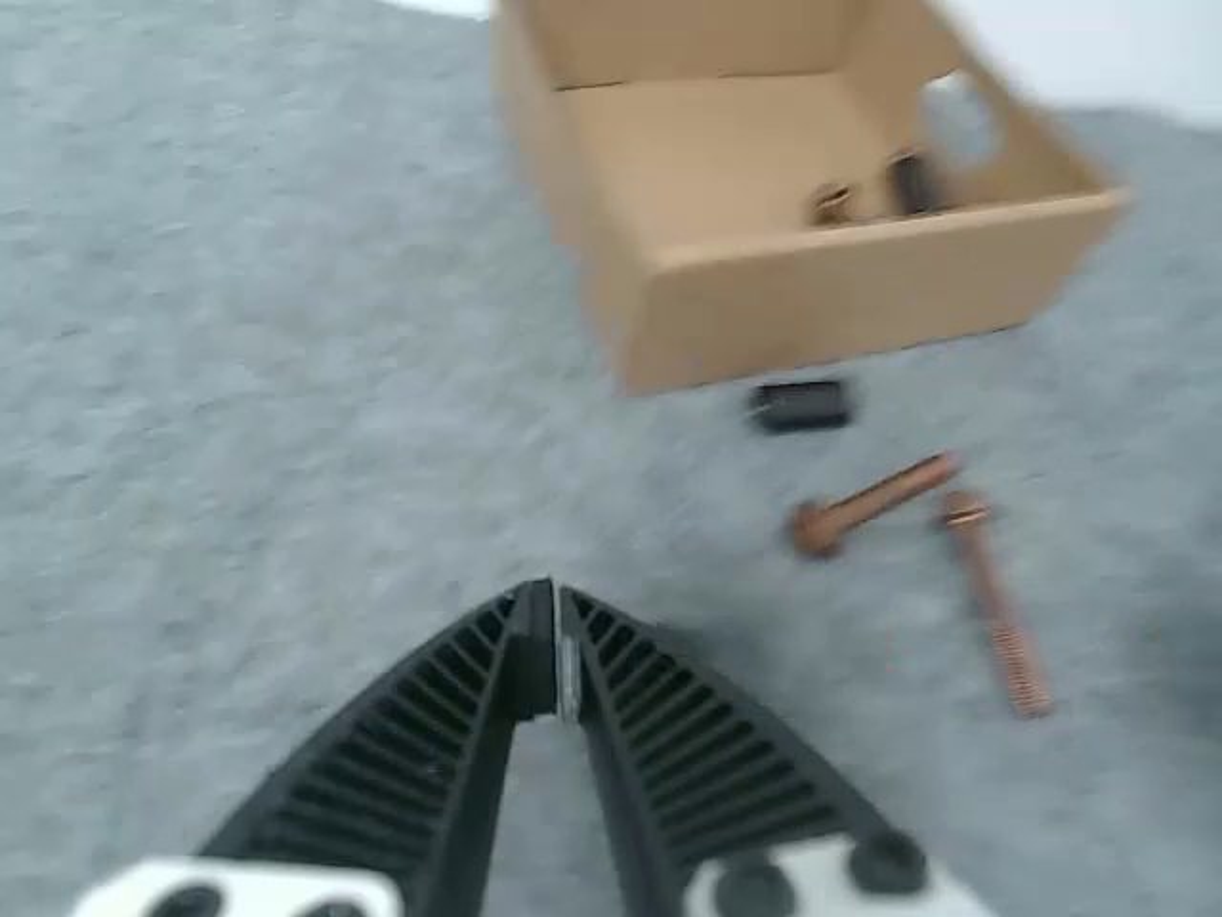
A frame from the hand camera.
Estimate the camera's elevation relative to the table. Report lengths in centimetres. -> It's 24.3 centimetres up.
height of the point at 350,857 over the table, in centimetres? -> Its height is 15.3 centimetres.
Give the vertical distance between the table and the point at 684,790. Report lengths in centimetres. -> It's 15.3 centimetres up.
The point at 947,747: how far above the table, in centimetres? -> Its height is 0.0 centimetres.
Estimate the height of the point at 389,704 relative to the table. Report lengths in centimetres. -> Its height is 14.1 centimetres.
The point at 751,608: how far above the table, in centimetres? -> Its height is 0.0 centimetres.
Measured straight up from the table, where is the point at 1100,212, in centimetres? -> Its height is 6.4 centimetres.
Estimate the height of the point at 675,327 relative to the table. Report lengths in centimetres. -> It's 3.5 centimetres up.
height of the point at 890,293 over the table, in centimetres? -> Its height is 3.5 centimetres.
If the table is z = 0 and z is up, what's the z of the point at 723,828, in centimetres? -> Its height is 15.7 centimetres.
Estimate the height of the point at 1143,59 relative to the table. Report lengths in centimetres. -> It's 2.7 centimetres up.
